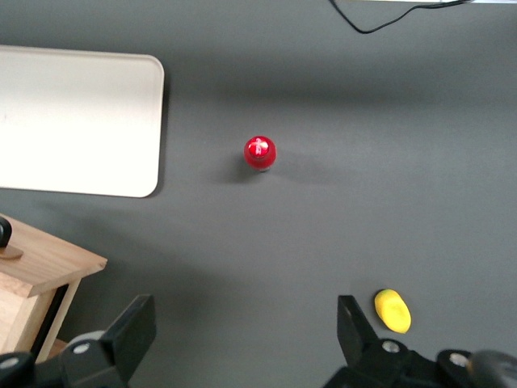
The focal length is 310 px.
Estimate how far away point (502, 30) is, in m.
0.607
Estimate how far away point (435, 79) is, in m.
0.608
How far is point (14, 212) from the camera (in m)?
0.608
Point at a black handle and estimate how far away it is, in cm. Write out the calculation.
Pixel: (6, 229)
Edge pixels: (6, 219), (6, 246)
Size in pixels = 246 - 219 = 27 px
Real size ≈ 3.1 cm
Depth = focal length * real size / size in pixels = 310 * 3.1 / 27 = 35.6 cm
